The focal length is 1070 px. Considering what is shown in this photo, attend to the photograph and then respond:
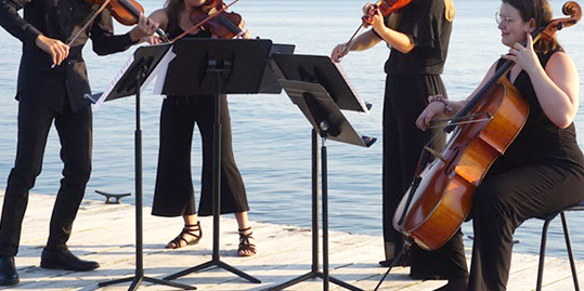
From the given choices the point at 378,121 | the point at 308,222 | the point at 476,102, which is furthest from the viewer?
the point at 378,121

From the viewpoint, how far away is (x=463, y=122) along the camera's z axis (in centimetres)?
358

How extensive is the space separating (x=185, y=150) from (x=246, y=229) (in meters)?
0.45

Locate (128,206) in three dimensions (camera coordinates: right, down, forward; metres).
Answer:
(-0.91, 0.34, 5.99)

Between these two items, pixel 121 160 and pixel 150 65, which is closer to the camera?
pixel 150 65

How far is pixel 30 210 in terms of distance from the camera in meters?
5.83

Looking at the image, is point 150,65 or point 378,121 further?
point 378,121

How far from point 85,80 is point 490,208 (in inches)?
69.7

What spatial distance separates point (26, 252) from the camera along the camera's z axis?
192 inches

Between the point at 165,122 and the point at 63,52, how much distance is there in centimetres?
97

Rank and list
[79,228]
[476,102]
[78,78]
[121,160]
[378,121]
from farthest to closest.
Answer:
[378,121] → [121,160] → [79,228] → [78,78] → [476,102]

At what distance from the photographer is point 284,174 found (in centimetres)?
1064

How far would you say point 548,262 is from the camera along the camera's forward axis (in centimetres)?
470

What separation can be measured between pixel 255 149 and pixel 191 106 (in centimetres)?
753

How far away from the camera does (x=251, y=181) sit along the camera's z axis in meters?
10.3

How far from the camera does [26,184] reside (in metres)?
4.35

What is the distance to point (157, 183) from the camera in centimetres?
493

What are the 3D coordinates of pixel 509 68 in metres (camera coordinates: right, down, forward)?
(0.73, -0.26, 3.61)

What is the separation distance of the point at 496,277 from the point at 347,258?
3.96 feet

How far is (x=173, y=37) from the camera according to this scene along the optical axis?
181 inches

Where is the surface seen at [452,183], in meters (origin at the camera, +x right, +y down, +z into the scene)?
(0.53, 0.13, 3.57)

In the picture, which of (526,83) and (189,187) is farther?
(189,187)

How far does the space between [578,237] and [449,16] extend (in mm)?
4278
